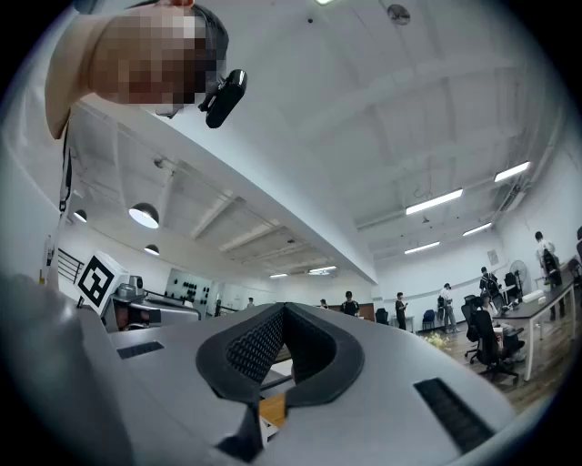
<question>What's the z-distance of the surface at (165, 252) from the camera, in m?</question>
<answer>4.31 metres</answer>
<question>From where this photo was taken, how far away is the surface at (245, 291), in m?</question>
<answer>6.09 metres</answer>
<question>Now determine: the surface at (331, 290) or the surface at (414, 278), which is farther from the camera?</question>
<answer>the surface at (331, 290)</answer>
<question>quick check: the surface at (265, 258) or the surface at (178, 167) closer to cam?</question>
<answer>the surface at (178, 167)</answer>
